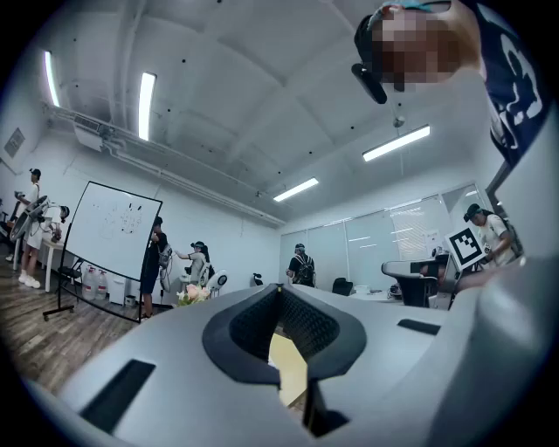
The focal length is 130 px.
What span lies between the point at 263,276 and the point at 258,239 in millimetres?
1190

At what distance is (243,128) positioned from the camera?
8.106ft

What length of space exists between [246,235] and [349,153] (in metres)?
3.655

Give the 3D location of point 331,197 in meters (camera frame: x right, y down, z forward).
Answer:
(1.538, -0.690, 3.651)

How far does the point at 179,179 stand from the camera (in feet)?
8.089

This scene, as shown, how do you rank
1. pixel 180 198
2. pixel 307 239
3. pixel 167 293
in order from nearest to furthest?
pixel 167 293
pixel 180 198
pixel 307 239

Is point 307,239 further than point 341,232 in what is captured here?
Yes

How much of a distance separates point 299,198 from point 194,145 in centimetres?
354.3

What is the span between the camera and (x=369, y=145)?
2497 mm

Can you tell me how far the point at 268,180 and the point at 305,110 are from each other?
2.303m

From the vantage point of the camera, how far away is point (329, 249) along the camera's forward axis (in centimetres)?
320.3

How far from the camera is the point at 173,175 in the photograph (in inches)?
93.30

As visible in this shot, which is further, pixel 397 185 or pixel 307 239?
pixel 307 239

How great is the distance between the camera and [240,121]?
2313 millimetres

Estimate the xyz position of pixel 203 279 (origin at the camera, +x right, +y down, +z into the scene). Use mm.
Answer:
(-1256, 976, 1921)

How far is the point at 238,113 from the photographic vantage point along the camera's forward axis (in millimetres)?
2125

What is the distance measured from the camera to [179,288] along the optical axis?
7.877 ft

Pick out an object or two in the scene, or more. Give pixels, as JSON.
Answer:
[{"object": "whiteboard", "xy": [113, 228]}]
